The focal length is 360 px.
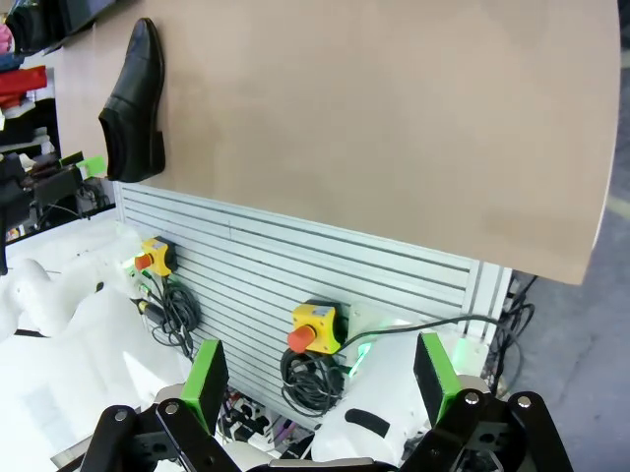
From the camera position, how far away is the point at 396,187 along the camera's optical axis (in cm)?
35.9

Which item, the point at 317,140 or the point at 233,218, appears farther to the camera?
the point at 233,218

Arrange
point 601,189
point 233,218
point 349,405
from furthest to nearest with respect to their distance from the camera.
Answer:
point 233,218 → point 349,405 → point 601,189

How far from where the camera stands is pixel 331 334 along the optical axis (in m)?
0.604

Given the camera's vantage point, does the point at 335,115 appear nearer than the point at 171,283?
Yes

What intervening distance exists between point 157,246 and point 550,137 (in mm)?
854

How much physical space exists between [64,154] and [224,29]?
74.5 cm

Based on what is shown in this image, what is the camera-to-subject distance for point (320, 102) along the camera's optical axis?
1.221 ft

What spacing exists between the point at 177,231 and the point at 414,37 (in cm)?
72.4

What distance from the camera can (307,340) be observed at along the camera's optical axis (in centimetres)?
58.2

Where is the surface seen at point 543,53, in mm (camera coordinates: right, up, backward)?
(199, 166, -233)

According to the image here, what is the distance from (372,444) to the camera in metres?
0.372

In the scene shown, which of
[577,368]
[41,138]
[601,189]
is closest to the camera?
[601,189]

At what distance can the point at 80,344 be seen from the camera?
113.2 centimetres

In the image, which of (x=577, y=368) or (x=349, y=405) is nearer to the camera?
(x=349, y=405)

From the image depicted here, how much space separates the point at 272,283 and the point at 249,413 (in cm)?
44.5

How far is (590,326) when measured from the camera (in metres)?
1.039

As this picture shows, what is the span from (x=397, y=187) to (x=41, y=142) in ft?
6.721

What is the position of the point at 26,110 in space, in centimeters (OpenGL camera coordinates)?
(-157.2, 72.5, -137.8)

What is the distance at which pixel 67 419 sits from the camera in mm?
1125

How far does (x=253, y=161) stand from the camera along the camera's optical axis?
1.483ft

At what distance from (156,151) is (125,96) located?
0.106 metres

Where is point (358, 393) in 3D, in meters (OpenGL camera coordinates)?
(0.060, -0.207, -0.461)
